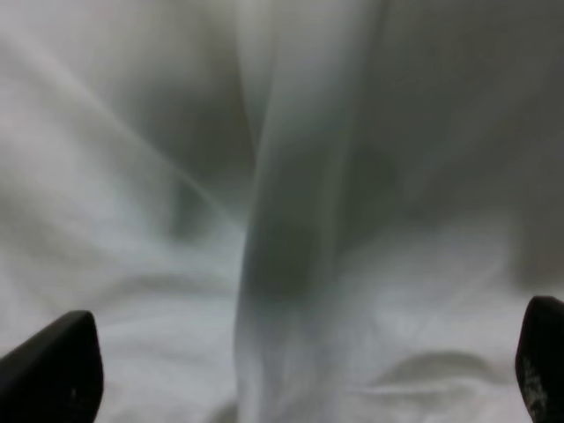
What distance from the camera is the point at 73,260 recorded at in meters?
0.16

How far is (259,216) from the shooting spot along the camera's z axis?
157 millimetres

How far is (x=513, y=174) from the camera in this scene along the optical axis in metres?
0.14

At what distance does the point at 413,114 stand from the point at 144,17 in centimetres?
7.5

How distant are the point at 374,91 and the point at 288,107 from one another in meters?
0.02

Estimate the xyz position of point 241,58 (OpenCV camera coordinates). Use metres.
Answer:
(-0.011, -0.040, 0.143)

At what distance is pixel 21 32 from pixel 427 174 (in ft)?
0.38

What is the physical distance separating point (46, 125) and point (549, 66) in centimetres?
13.4

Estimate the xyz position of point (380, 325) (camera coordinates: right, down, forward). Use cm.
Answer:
(2.9, 3.5, 16.0)

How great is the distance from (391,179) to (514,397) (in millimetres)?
75

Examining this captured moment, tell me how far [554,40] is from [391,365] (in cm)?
9.9

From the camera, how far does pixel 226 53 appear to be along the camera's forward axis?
0.468 ft

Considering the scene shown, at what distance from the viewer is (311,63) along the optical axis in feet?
0.46

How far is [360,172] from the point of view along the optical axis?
0.489 ft

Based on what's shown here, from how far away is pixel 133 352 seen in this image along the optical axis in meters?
0.17

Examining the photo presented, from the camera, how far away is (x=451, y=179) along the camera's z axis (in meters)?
0.15

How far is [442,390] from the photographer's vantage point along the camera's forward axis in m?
0.16

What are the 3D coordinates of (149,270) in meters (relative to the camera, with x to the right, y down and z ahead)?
(-0.040, 0.019, 0.164)
